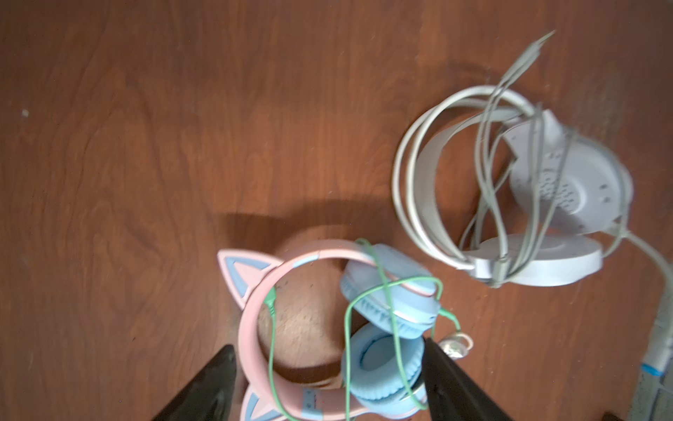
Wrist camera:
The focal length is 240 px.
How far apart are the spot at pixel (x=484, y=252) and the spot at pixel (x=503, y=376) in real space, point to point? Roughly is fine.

Roughly 23cm in a straight line.

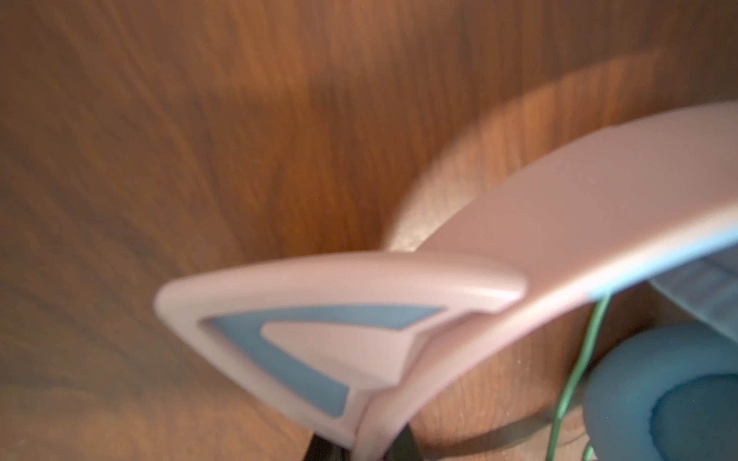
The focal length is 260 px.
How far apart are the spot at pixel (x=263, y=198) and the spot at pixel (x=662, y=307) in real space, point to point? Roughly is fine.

Roughly 16cm in a straight line.

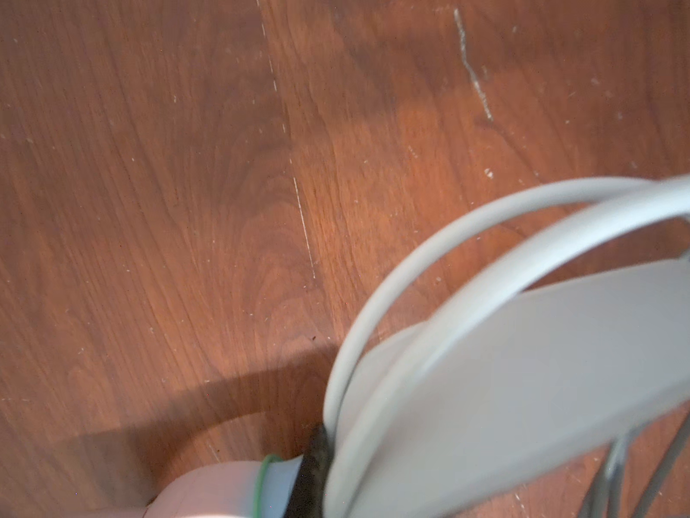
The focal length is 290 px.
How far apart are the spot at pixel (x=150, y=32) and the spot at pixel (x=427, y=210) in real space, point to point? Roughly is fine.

Roughly 16cm in a straight line.

